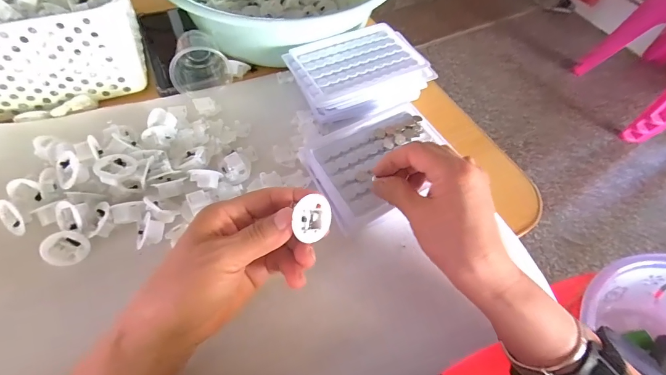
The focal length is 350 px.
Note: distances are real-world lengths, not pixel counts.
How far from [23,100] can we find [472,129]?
1.650 feet

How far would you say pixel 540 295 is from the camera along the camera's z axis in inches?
9.81

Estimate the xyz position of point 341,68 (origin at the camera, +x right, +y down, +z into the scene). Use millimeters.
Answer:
(9, -131, 390)

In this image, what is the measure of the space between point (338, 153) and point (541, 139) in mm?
1336

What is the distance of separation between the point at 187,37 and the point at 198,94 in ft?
0.252

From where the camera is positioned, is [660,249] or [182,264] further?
[660,249]

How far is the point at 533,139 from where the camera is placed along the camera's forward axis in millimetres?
1386

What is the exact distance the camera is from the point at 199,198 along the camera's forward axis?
32.3 cm

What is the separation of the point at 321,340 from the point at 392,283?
0.261 feet

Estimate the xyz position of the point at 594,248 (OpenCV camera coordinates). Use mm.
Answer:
(860, 202, 1167)

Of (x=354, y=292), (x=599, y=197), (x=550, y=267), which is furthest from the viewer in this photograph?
(x=599, y=197)

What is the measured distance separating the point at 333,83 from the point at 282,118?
7.4 centimetres

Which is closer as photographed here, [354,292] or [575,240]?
[354,292]

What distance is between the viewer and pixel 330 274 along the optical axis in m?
0.321

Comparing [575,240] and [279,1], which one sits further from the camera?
[575,240]

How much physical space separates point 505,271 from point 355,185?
0.467 feet

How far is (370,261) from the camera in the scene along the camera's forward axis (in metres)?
0.323

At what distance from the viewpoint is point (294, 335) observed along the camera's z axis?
0.993 feet

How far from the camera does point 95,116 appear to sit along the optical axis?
39.0 cm

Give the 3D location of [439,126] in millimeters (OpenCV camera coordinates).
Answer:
(140, -79, 463)

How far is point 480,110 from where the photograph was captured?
142.3 cm

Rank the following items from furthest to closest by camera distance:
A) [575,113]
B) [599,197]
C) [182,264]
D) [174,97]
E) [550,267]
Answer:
[575,113] → [599,197] → [550,267] → [174,97] → [182,264]

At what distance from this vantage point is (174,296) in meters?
0.218
